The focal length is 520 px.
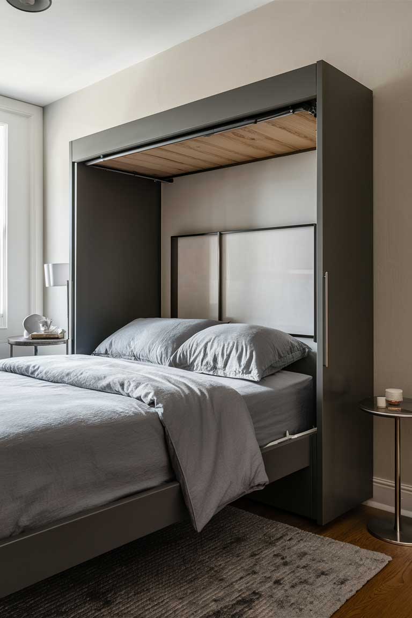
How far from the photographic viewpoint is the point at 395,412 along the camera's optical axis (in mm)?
2262

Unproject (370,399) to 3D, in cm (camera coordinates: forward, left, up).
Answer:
(251, -79, -43)

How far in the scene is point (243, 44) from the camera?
327cm

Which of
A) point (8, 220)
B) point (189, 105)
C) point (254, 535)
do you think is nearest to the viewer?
point (254, 535)

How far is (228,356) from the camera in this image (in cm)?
270

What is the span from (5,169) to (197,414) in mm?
3408

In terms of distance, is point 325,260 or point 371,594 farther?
point 325,260

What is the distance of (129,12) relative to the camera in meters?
3.18

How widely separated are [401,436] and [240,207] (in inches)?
68.7

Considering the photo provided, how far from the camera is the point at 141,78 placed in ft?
12.8

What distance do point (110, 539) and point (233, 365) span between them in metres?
1.14

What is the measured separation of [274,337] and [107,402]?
1084mm

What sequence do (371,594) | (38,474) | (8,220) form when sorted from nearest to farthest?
(38,474)
(371,594)
(8,220)

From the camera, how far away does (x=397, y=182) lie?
2625 mm

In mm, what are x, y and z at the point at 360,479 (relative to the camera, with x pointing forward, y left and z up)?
(2635, -776, -857)

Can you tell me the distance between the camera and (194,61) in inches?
140

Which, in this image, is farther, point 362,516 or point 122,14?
point 122,14

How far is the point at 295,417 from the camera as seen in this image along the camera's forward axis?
250cm

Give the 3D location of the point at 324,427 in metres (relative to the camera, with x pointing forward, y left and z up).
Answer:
(2.40, -0.55, -0.55)

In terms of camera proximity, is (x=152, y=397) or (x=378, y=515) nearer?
(x=152, y=397)

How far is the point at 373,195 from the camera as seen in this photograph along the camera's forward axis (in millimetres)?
2713

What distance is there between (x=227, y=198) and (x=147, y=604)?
2521 mm

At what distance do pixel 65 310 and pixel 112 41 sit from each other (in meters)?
2.15
